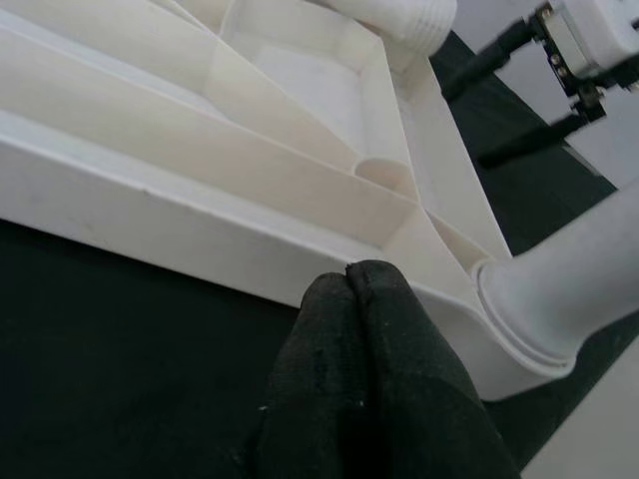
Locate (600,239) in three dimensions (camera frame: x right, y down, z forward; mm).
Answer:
(109, 1, 160)

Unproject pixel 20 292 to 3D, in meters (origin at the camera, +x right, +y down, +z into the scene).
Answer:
(-0.100, 0.018, 0.134)

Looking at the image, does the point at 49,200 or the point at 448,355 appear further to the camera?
the point at 49,200

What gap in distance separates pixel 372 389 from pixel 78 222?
0.124 meters

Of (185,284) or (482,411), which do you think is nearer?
(482,411)

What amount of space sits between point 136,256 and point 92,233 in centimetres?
1.7

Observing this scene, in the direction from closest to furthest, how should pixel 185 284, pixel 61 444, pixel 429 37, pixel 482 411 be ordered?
pixel 482 411, pixel 61 444, pixel 185 284, pixel 429 37

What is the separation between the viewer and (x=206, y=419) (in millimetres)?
138

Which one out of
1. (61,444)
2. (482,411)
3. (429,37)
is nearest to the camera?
(482,411)

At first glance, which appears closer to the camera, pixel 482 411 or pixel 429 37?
pixel 482 411

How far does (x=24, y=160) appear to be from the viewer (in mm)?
119

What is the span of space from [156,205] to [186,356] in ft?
0.182

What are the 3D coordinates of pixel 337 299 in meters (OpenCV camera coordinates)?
(0.003, 0.012, 0.077)

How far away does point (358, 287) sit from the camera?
8.0cm

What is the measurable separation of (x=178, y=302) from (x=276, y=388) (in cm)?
10.4

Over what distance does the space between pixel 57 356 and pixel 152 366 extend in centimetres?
2.9

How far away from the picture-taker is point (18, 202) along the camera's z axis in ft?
0.432

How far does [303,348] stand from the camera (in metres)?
0.067

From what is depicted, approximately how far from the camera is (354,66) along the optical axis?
35.0cm

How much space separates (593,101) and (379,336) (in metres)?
0.299

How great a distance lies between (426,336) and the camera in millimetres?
67

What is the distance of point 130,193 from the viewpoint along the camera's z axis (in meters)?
0.130

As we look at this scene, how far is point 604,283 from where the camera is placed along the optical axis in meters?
0.160
